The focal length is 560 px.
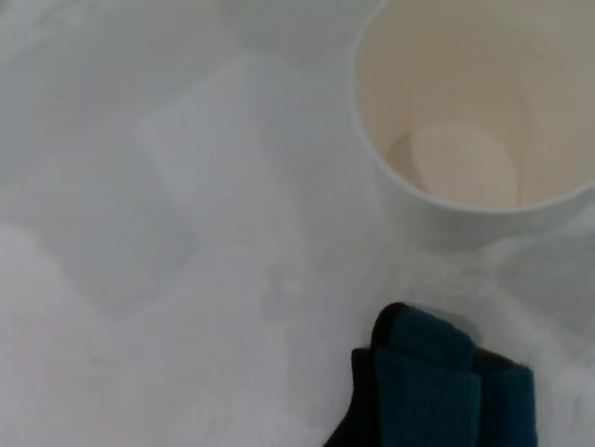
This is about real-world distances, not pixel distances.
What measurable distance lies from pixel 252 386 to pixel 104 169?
0.112 m

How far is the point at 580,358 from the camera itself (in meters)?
0.213

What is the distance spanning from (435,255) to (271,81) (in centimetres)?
10.4

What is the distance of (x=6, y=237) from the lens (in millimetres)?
239

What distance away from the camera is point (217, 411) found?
214mm

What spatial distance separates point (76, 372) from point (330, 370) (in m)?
0.099

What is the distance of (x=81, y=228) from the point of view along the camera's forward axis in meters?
0.238

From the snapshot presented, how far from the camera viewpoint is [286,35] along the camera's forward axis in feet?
0.842

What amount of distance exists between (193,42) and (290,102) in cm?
5.5

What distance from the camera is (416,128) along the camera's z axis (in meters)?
0.241

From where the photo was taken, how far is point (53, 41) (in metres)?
0.265

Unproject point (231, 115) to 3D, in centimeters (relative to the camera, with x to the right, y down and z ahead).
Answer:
(-3.2, -4.8, 24.8)

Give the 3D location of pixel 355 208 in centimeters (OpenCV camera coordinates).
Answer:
(2.1, -0.7, 23.2)

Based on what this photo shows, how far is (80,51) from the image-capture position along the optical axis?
0.262 m

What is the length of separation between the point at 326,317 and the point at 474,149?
0.093 metres

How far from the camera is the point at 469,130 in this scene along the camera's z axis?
23.8 cm

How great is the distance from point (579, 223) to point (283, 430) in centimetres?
14.2

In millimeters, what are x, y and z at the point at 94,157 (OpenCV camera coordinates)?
(-91, -29, 247)
